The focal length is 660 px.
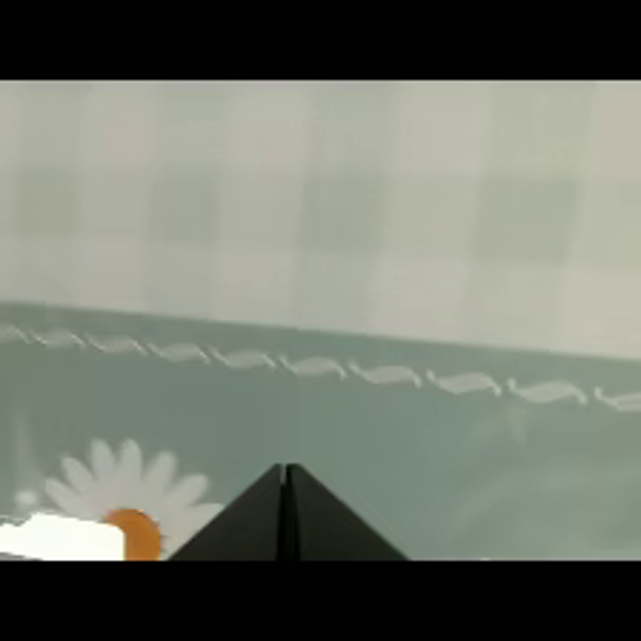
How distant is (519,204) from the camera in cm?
29.0

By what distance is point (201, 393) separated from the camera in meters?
0.349

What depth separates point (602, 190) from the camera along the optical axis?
0.919 feet

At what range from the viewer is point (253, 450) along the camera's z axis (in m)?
0.347

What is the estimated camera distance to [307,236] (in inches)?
12.59

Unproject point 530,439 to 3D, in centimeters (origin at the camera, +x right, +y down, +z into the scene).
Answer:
(11.8, 3.9, 30.6)

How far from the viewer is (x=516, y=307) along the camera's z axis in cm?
29.7

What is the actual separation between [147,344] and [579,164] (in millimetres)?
225

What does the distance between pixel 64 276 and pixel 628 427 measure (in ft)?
0.955

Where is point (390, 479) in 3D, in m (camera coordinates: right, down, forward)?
(0.056, 0.062, 0.329)

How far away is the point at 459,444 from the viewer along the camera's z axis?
12.43 inches

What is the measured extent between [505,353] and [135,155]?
208 millimetres

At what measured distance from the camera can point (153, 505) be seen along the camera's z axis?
0.371 m

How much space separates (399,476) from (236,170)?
0.173 meters

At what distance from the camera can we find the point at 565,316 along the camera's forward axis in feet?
0.958

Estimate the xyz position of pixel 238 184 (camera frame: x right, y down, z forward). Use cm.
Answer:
(-2.0, -8.5, 32.6)

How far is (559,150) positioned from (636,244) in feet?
0.170

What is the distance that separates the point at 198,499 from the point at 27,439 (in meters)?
0.111
